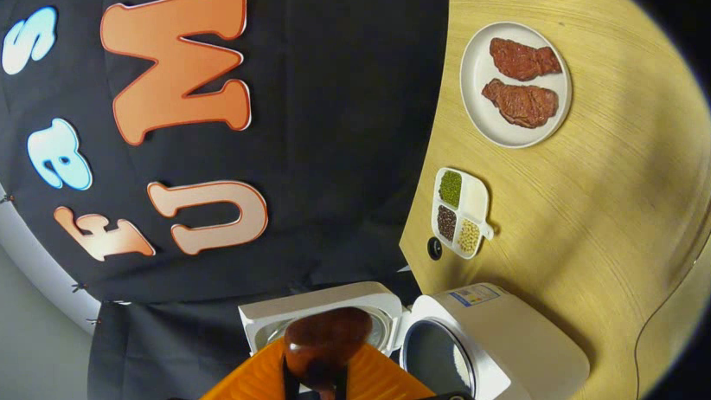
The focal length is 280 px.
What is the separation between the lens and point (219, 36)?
0.378 meters

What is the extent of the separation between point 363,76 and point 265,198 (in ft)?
1.373

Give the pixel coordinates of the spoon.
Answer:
(326, 345)

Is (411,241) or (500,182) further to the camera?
(411,241)

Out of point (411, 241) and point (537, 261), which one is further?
point (411, 241)

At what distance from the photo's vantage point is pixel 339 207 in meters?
0.791

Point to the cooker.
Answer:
(500, 361)

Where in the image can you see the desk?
(620,178)

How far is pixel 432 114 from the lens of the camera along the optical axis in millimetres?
637

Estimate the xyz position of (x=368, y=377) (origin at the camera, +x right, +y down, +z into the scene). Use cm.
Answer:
(0.8, 7.9, 8.9)

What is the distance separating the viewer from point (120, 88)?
1.193ft

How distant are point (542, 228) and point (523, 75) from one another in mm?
237

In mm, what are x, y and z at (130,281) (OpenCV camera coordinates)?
(-816, 341, 732)

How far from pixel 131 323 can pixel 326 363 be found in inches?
48.67

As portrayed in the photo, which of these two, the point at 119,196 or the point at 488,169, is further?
the point at 119,196

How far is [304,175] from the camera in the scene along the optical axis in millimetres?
674

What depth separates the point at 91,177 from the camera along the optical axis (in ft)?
1.493

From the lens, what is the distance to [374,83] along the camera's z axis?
542 mm

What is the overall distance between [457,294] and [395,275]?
2.408 feet

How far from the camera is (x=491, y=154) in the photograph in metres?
0.429
